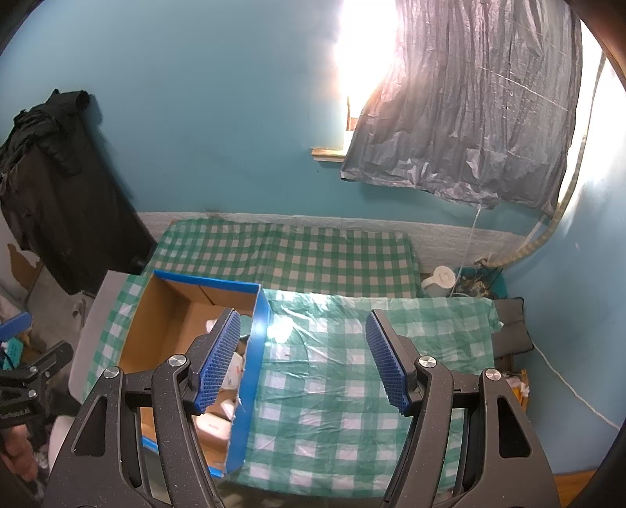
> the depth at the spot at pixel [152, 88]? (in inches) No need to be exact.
Approximately 22in.
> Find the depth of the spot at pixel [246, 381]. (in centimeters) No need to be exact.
Depth: 31cm.
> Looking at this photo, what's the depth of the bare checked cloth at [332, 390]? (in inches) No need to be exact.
Depth: 14in.
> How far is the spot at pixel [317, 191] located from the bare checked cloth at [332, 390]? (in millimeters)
Roughly 711mm.
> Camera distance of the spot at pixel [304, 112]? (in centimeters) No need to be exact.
It's roughly 65cm from the lens.
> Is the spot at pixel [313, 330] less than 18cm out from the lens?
No
